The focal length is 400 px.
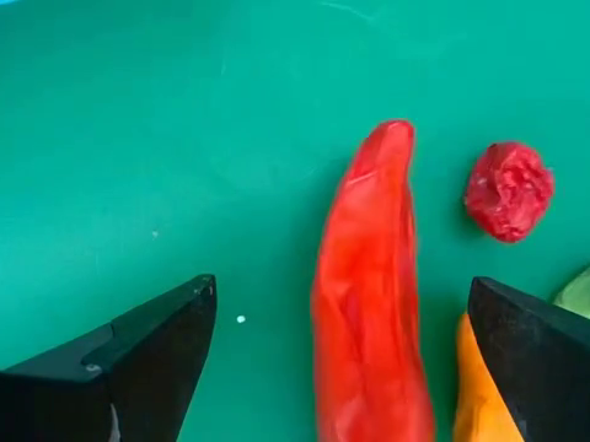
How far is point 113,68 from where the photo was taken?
5.28 inches

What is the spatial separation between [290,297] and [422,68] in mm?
100

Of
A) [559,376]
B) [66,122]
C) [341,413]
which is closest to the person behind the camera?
[559,376]

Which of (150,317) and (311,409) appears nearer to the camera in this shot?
(150,317)

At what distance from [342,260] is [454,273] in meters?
0.06

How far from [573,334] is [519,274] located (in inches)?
3.68

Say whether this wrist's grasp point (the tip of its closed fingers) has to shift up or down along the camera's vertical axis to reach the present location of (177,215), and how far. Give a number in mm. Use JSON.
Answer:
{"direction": "up", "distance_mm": 22}

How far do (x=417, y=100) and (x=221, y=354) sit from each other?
0.384 feet

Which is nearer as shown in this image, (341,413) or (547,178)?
(341,413)

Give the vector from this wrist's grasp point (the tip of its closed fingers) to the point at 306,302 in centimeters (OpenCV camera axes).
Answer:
(-0.6, 0.8, 3.1)

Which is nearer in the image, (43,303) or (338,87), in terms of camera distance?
(43,303)

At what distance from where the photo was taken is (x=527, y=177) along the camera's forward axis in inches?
5.35

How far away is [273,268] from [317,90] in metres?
0.07

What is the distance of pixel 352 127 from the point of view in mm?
146

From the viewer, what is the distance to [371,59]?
0.490 ft

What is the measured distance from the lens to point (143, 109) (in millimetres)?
135

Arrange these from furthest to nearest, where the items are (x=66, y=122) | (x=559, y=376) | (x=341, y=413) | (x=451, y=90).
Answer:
(x=451, y=90) > (x=66, y=122) > (x=341, y=413) > (x=559, y=376)

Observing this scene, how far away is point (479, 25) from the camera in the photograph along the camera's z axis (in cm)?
15.7

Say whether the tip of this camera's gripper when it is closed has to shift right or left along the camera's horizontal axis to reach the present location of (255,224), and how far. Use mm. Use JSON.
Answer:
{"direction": "left", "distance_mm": 24}

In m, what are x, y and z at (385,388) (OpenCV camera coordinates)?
(0.025, 0.046, 0.109)

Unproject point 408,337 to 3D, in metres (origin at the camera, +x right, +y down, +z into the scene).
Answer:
(0.033, 0.034, 0.115)

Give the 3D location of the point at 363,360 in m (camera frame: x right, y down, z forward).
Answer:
(0.019, 0.039, 0.110)

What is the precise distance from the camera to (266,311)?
13.8 centimetres

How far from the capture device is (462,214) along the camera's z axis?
0.15 metres

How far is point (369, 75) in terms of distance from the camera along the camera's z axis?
0.15 meters

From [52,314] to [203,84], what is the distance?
0.300 feet

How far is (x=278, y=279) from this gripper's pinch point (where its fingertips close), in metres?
0.03
